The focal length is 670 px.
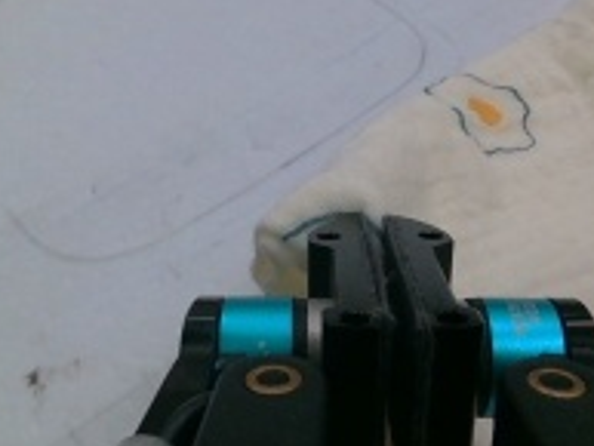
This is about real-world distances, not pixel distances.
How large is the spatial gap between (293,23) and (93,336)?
13.2 centimetres

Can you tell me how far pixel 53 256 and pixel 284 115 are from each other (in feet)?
0.261

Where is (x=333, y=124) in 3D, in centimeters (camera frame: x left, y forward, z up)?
(-1.1, 20.4, 3.0)

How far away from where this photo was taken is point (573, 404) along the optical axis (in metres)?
0.067

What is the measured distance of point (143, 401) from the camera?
15.1cm

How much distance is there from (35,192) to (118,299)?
0.048 m

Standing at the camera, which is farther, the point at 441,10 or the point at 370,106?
the point at 441,10

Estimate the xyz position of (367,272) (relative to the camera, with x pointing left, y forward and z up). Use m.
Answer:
(-0.010, 0.093, -0.007)

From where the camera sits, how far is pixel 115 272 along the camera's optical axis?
17.3 cm

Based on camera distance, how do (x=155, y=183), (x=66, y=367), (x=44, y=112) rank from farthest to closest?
(x=44, y=112), (x=155, y=183), (x=66, y=367)

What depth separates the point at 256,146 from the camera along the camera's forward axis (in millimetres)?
200

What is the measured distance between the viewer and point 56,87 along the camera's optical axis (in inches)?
8.69

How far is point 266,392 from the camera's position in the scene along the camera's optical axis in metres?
0.070

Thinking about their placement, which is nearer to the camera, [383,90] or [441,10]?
[383,90]

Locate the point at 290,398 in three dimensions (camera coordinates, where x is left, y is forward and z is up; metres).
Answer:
(0.001, 0.069, -0.018)

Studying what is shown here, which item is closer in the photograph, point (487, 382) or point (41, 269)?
point (487, 382)

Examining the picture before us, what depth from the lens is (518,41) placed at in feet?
0.693

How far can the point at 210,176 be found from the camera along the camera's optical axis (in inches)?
7.60

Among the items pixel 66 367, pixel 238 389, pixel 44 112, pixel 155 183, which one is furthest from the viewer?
pixel 44 112

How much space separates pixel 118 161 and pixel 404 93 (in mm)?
90

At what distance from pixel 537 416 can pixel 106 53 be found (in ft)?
0.664

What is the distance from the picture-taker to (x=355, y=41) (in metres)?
0.228

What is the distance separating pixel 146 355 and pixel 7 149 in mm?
88
